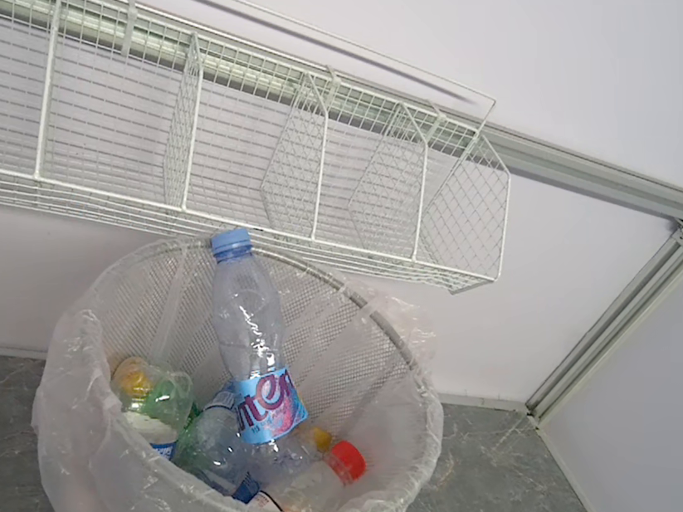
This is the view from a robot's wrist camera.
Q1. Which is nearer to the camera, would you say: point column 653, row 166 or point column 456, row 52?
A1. point column 456, row 52

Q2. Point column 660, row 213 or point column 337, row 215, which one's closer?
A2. point column 337, row 215

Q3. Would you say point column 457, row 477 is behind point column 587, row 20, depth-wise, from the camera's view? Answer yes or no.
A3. yes

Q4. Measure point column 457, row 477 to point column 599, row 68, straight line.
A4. 517mm

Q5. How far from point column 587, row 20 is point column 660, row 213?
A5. 333mm

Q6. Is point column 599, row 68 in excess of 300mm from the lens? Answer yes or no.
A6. yes

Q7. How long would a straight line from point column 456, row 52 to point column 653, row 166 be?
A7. 347mm

